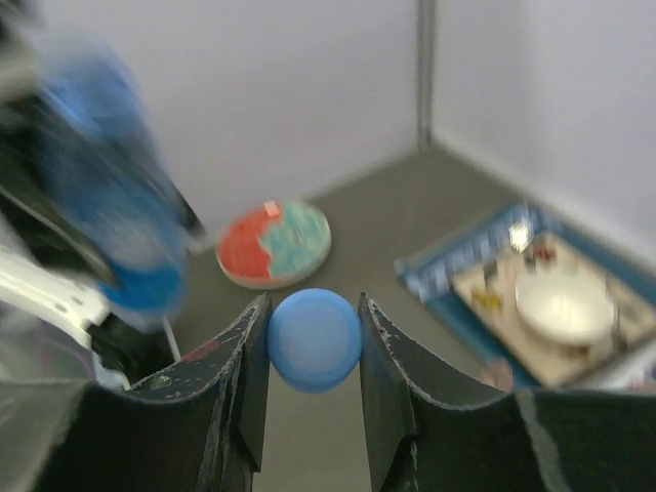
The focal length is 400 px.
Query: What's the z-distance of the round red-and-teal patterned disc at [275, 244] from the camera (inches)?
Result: 30.7 inches.
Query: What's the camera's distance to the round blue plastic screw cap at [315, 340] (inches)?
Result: 5.0 inches.
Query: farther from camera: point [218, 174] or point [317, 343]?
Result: Point [218, 174].
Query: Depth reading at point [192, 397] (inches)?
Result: 2.4 inches.
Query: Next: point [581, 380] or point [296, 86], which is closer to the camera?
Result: Point [581, 380].
